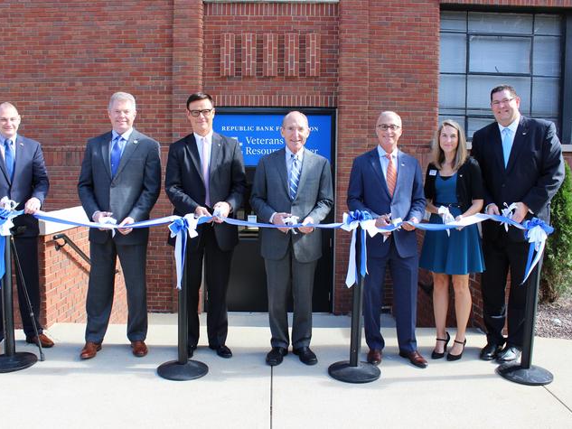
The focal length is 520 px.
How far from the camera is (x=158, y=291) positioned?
7456 mm

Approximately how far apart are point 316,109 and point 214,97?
1.45 metres

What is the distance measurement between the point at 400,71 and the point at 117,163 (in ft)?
15.1

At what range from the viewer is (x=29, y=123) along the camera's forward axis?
7.40 metres

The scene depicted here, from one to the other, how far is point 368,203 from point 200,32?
4187 mm

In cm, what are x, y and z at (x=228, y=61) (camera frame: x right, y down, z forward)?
(-80, -212, 726)

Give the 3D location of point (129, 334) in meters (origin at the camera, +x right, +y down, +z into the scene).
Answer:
(-1.35, 1.03, 4.48)

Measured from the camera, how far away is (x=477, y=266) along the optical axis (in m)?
4.34

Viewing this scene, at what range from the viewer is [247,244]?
767 cm

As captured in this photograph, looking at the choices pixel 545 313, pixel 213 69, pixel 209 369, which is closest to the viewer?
pixel 209 369

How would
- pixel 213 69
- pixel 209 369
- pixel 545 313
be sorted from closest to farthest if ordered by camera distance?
pixel 209 369
pixel 545 313
pixel 213 69

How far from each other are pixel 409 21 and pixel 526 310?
4766 mm

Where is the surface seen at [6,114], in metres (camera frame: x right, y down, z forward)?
(-2.35, -0.84, 4.36)

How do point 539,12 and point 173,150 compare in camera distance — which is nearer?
point 173,150

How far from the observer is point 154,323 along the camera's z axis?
7.05 meters

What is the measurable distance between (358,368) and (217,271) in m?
1.38

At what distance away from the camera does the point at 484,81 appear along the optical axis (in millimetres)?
8136

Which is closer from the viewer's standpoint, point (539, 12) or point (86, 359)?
point (86, 359)

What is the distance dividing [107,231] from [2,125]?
128cm

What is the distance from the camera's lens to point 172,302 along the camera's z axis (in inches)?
295

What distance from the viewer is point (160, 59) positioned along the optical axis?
724cm

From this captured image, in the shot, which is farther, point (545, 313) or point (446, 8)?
point (446, 8)

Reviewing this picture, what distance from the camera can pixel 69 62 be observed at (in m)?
7.32
